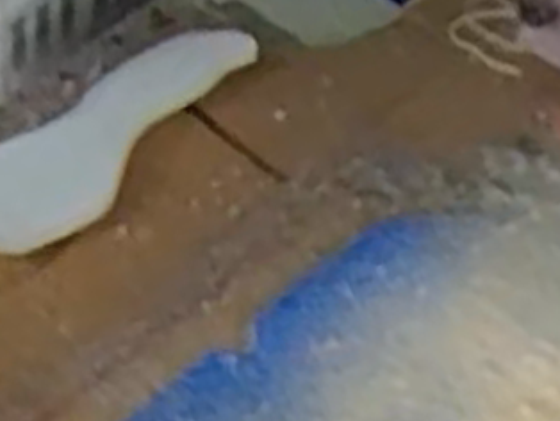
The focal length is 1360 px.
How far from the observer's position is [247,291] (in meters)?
0.619

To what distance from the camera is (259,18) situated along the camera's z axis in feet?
2.463

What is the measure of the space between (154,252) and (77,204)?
4.4 centimetres

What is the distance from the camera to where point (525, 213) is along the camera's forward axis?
0.649 metres

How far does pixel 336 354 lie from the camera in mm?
595

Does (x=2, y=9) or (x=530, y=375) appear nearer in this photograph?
(x=530, y=375)

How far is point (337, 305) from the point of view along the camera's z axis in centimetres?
60.9

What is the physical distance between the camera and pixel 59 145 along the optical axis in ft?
2.135

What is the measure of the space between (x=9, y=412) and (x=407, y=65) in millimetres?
284

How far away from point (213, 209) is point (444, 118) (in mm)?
130

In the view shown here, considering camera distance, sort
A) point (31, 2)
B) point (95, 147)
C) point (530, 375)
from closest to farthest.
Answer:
point (530, 375) → point (95, 147) → point (31, 2)

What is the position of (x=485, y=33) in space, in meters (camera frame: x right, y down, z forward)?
(0.104, -0.090, 0.718)

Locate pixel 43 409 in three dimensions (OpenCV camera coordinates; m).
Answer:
(-0.102, 0.086, 0.578)

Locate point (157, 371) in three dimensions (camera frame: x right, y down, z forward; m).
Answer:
(-0.054, 0.071, 0.594)

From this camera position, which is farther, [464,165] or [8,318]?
[464,165]

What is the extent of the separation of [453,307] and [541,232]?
63 millimetres

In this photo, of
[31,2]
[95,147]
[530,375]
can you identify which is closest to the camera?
[530,375]

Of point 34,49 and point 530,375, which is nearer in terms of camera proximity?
point 530,375

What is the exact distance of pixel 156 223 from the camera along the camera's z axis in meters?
0.641

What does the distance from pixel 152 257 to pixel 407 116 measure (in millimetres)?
155

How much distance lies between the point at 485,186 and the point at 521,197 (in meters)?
0.017

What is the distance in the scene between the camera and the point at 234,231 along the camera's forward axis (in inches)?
25.30

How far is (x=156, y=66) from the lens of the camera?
0.686m
